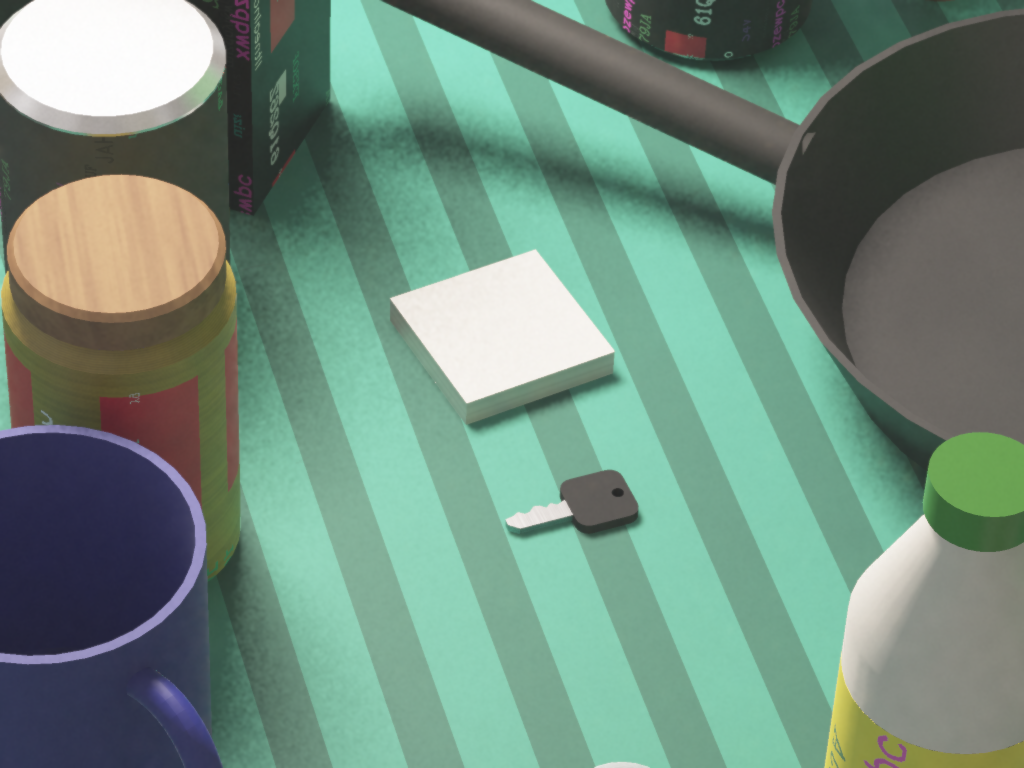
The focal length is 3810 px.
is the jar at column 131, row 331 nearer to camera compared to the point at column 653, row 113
Yes
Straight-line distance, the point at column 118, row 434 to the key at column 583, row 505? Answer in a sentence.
The Euclidean distance from the point at column 118, row 434 to the key at column 583, row 505 measures 0.17 metres.
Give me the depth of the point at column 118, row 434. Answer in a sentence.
Relative to the camera, the point at column 118, row 434 sits at a depth of 1.11 metres.
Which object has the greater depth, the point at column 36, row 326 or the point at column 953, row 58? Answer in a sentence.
Seen from the camera, of the point at column 36, row 326 and the point at column 953, row 58 the further one is the point at column 953, row 58.
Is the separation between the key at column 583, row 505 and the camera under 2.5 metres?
Yes
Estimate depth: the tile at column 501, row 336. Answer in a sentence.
The depth of the tile at column 501, row 336 is 1.25 metres.
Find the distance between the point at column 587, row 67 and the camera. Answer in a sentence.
The distance from the camera to the point at column 587, row 67 is 1.28 metres.
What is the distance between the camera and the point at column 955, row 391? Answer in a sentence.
Judging by eye, the point at column 955, row 391 is 1.25 metres from the camera.
